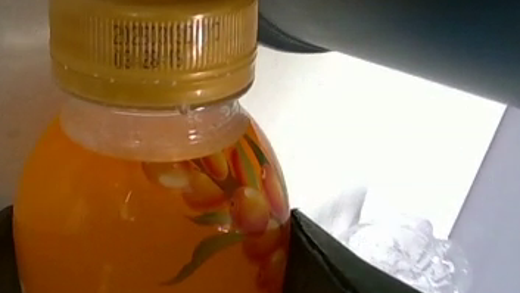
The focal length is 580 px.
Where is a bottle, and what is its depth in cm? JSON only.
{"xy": [152, 209], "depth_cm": 10.4}
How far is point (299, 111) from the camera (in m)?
0.223
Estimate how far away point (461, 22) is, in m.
0.100
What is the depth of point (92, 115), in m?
0.105
